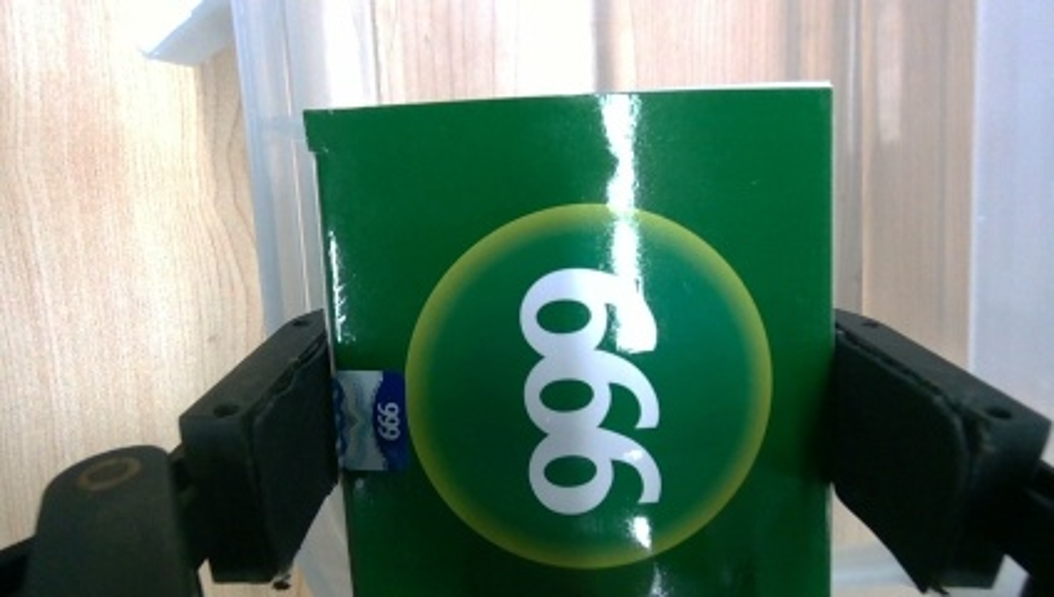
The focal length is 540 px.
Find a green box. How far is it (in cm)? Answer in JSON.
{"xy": [575, 242], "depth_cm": 7.2}
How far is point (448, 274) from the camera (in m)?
0.07
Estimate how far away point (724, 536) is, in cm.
7.7
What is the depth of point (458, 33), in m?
0.18
